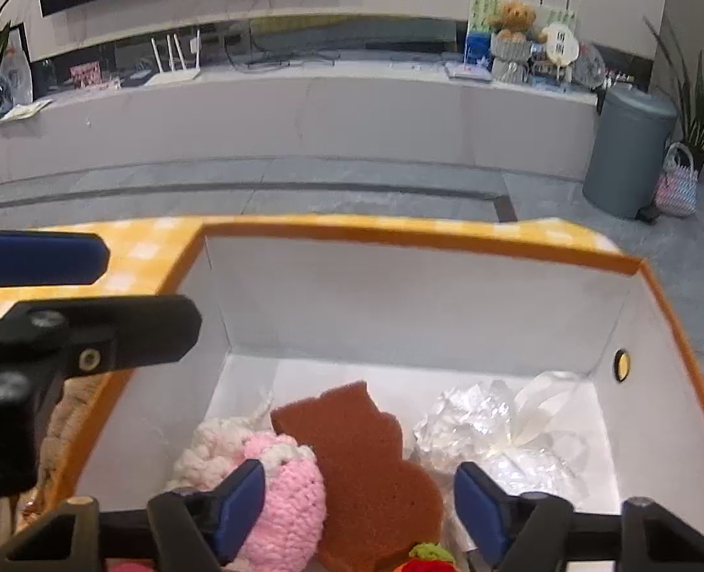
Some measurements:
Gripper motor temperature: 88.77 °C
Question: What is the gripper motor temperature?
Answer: The gripper motor temperature is 88.77 °C.

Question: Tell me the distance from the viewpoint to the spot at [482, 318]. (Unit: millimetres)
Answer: 305 millimetres

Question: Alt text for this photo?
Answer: A robot gripper reaches over an open box holding a pink and white crocheted item, a brown spongy piece and some clear crinkled plastic.

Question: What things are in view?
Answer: An open box, a crocheted item, a brown spongy piece, clear plastic, a yellow checked cloth, a white router, a teddy bear, a grey bin and a woven bag are in view.

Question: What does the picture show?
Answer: It shows an open box with soft items inside on a yellow checked cloth, with gripper parts in front and a long low cabinet in the room behind.

